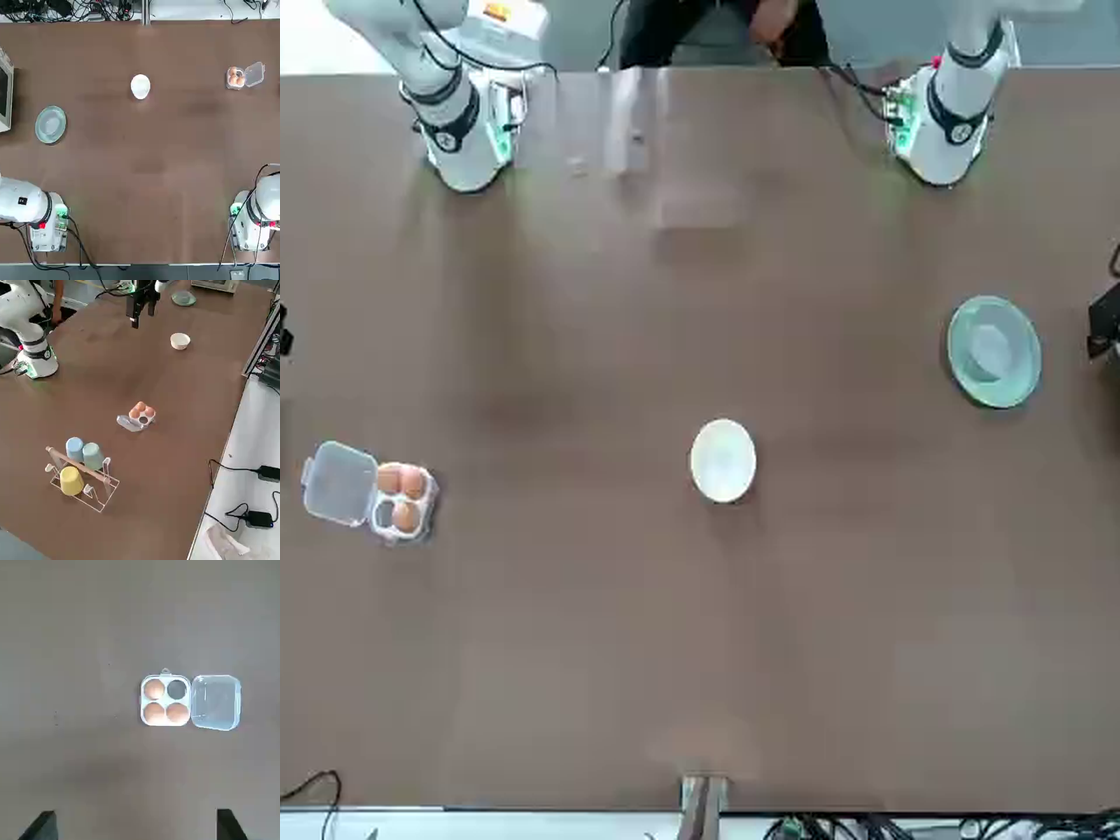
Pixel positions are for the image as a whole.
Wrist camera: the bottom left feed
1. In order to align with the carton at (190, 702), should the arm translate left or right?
Looks like right.
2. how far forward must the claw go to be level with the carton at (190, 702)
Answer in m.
Approximately 0.408 m.
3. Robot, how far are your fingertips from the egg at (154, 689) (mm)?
That's about 406 mm.
